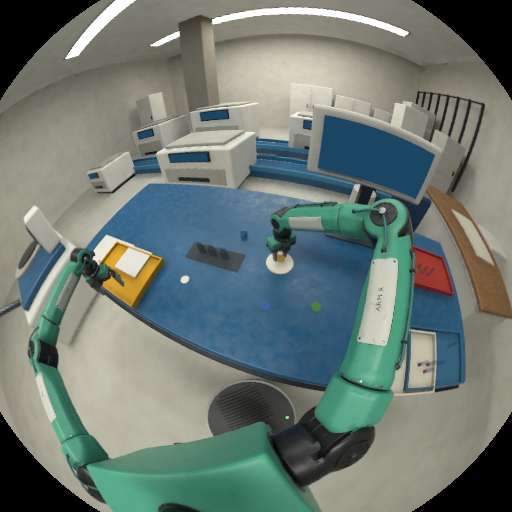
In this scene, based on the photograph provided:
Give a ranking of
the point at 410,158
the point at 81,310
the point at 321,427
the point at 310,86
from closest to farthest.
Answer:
the point at 321,427 → the point at 410,158 → the point at 81,310 → the point at 310,86

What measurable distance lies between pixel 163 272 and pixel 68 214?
5653 millimetres

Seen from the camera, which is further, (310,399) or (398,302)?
(310,399)

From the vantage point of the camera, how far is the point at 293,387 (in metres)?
1.111

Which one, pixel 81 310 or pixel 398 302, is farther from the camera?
pixel 81 310

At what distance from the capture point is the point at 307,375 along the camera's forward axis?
0.499 meters

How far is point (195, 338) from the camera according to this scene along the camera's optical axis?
1.945 feet

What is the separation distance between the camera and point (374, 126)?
0.490 metres

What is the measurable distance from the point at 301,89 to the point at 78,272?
267.35 inches

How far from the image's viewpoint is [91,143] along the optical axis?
3.355 meters

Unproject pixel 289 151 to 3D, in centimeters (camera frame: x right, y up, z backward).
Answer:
(75.4, 235.1, -355.1)

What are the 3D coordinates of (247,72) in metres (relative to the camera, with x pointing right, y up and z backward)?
(-0.328, 7.081, -4.381)

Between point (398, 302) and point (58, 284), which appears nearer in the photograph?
point (398, 302)

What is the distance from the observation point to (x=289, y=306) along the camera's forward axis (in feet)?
2.184

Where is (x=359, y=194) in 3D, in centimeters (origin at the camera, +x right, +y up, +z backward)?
(52.3, 31.1, -77.3)

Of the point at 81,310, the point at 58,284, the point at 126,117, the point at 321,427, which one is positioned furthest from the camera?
the point at 126,117

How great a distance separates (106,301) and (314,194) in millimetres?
3273

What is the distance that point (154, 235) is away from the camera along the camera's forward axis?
3.097ft

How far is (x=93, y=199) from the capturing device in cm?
330.9

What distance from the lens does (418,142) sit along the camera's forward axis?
0.433 m

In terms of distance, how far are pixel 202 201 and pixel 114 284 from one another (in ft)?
2.451

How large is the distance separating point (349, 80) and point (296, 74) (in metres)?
1.930

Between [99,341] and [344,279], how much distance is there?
7.512 ft
